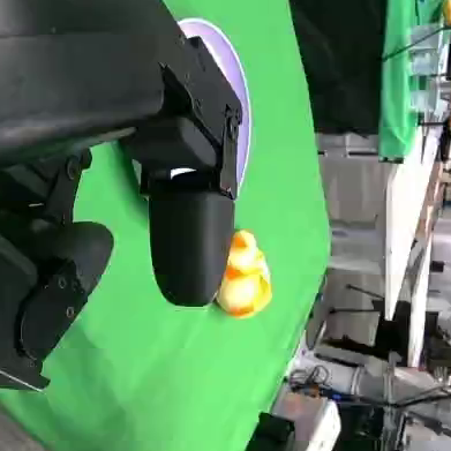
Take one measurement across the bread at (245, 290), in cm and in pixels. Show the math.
Actual span ≈ 8.9 cm
Endpoints: (238, 318), (257, 245)
Span in pixels = √((257 - 238)² + (318 - 245)²) = 75 px
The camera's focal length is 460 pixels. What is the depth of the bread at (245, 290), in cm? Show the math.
Distance = focal length · actual span / span in pixels = 460 · 8.9 / 75 = 54.6 cm
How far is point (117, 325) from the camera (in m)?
0.390
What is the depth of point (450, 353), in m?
2.585
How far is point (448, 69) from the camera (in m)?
1.054
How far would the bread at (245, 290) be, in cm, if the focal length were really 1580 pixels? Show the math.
Distance = focal length · actual span / span in pixels = 1580 · 8.9 / 75 = 187.5 cm
